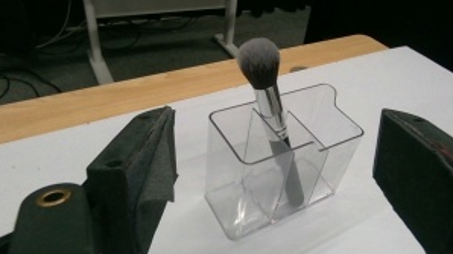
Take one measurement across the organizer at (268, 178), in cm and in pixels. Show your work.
Physical span ~ 14.4 cm
Opposite edges: (206, 184), (350, 120)
Span in the image = sqrt((350 - 206)**2 + (184 - 120)**2) = 158 px
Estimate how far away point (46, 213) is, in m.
0.060
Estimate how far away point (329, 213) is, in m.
0.325
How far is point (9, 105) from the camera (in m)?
0.411
